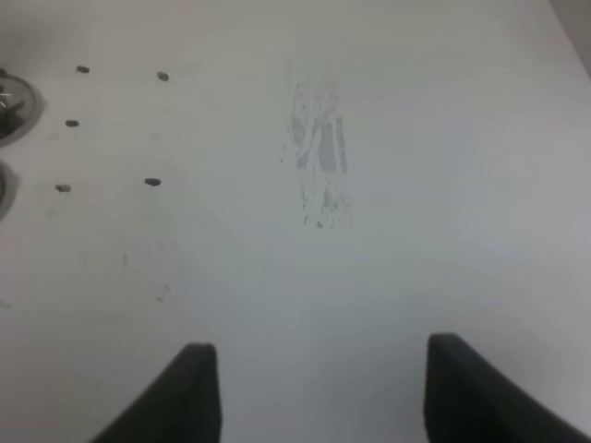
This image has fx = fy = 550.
Question: Need depth of the grey scuff at (319, 157) from the camera. A rough figure will do.
Answer: The depth is 48 centimeters.

Question: I want to know how far point (341, 211) is from the camera. A rough figure will do.
Answer: The camera is 45 centimeters from point (341, 211).

Question: Does point (497, 161) fall at a range of less than 26 centimeters from the camera? (Y/N)
Answer: N.

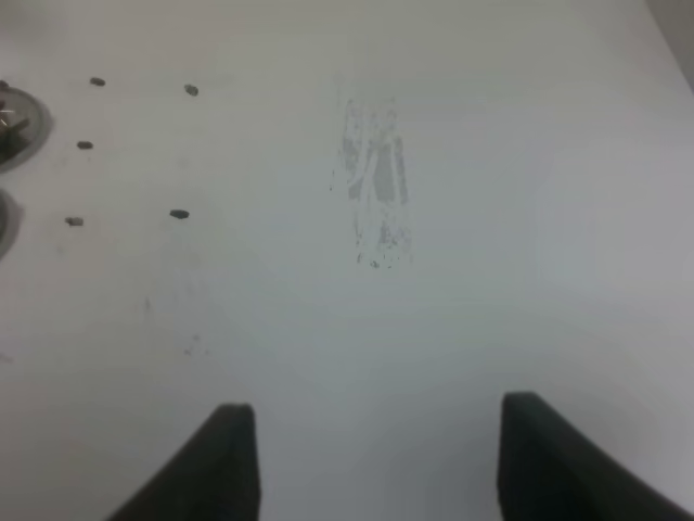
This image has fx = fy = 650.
Question: Need depth of point (633, 450) from the camera. A rough figure will do.
Answer: The depth is 37 centimeters.

Question: I want to know how far point (244, 452) is from the camera. A rough figure will do.
Answer: The camera is 11 centimeters from point (244, 452).

Question: Does the grey scuff at (375, 183) fall at a range of less than 33 centimeters from the camera? (Y/N)
Answer: N.

